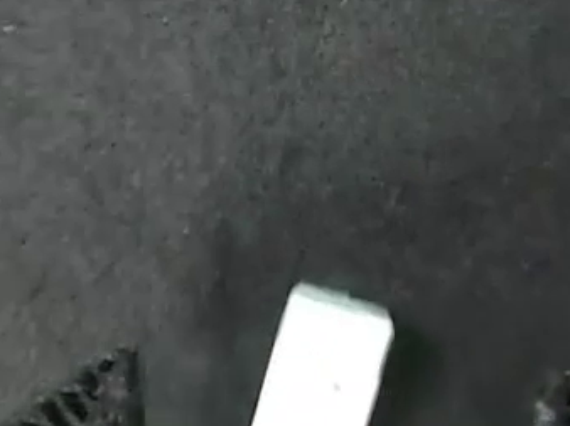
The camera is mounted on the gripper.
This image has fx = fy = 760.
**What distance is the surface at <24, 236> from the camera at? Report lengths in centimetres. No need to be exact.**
~14 cm

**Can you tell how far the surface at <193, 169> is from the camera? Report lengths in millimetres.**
~139 mm

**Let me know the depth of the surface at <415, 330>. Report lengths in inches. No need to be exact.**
~5 in

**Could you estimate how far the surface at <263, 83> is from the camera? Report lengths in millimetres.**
~136 mm

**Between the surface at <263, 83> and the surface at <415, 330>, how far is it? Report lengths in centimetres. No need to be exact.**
~5 cm

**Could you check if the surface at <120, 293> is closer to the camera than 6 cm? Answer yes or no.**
no

